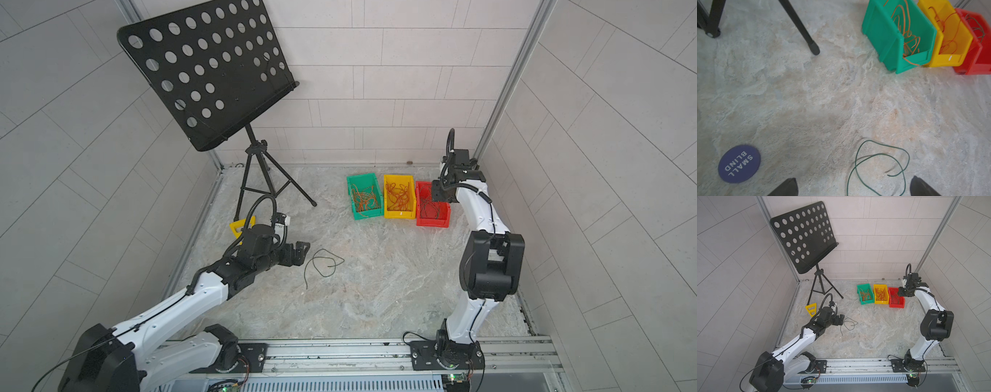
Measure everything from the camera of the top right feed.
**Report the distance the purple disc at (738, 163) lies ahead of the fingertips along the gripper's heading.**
6.2 cm along the approach axis.

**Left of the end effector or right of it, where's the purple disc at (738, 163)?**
Should be left.

